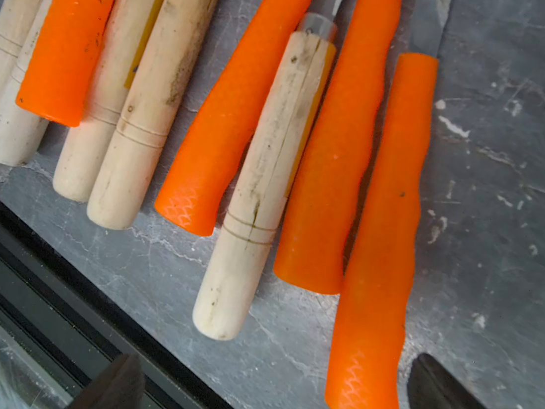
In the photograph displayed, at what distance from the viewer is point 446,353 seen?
0.501 feet

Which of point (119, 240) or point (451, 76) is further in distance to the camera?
point (119, 240)

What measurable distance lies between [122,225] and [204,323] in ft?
0.206

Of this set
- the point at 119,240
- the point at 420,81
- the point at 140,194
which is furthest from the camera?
the point at 119,240

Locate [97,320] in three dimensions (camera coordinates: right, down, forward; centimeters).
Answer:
(-10.6, 6.5, 20.8)

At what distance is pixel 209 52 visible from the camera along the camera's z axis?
166 millimetres

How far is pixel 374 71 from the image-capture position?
134mm

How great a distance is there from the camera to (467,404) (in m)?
0.076

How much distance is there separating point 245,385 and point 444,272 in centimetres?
11.6

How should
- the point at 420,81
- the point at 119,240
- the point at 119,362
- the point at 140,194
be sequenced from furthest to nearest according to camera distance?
the point at 119,240 → the point at 140,194 → the point at 420,81 → the point at 119,362

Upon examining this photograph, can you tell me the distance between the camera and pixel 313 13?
0.134m

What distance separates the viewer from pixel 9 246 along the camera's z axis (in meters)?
0.223

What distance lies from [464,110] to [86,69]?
0.553ft

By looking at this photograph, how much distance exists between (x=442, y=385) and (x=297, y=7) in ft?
0.448

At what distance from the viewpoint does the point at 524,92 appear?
12.9 centimetres

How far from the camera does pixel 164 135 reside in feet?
0.538

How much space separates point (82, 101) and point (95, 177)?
3.7cm

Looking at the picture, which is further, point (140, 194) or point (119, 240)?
point (119, 240)

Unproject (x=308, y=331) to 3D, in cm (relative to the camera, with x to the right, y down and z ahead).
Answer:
(1.8, 5.9, 17.1)

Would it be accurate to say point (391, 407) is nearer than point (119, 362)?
No

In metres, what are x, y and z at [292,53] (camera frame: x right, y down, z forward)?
(0.008, -0.059, 0.135)

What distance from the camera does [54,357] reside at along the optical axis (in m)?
0.225

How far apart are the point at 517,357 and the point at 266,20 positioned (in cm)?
17.2
